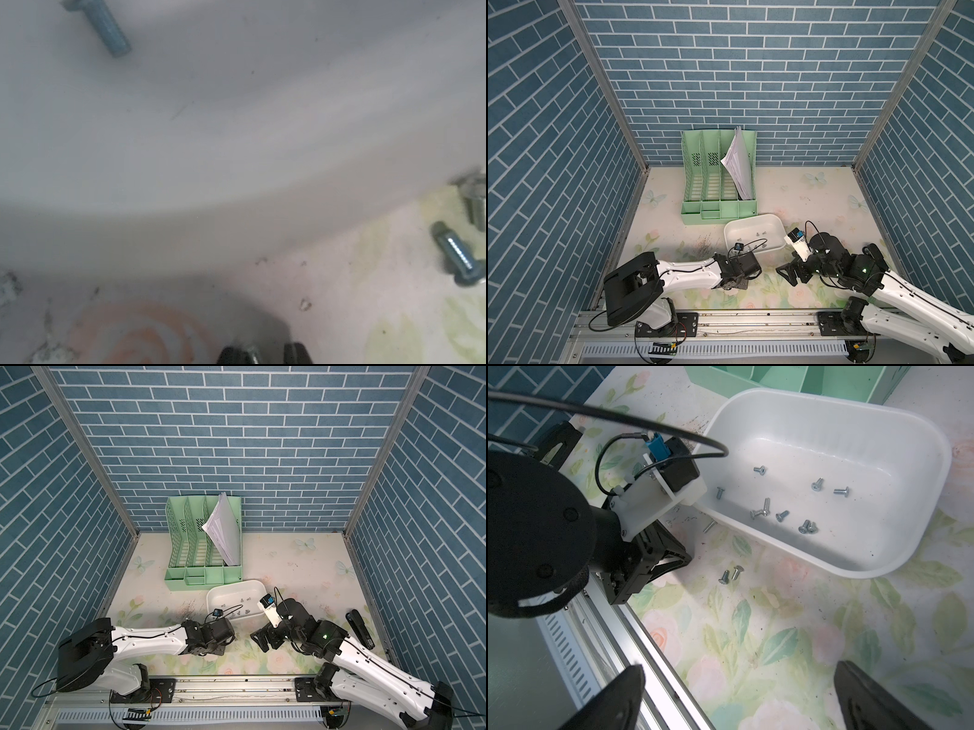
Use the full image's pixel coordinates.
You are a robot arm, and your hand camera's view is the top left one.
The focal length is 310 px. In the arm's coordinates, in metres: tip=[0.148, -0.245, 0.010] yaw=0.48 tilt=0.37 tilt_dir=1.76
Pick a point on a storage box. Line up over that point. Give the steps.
Storage box: at (166, 145)
Going straight down, the gripper lands at: (264, 346)
Offset right in the image ≈ -0.027 m
Offset up in the image ≈ 0.058 m
Image right, in the arm's axes = (cos(yaw), sin(yaw)) = (cos(0.48), sin(0.48)) = (0.887, 0.462)
Image up, in the arm's axes = (-sin(yaw), cos(yaw)) = (-0.462, 0.887)
Move = offset right × image right + offset up × image up = -0.027 × (0.887, 0.462) + 0.058 × (-0.462, 0.887) = (-0.051, 0.039) m
Target = tip + move = (0.148, -0.245) + (-0.051, 0.039) = (0.097, -0.206) m
Length of the move = √((-0.051)² + 0.039²) = 0.064 m
Lined up before the move (within 0.02 m)? 0.064 ≥ 0.02, so no
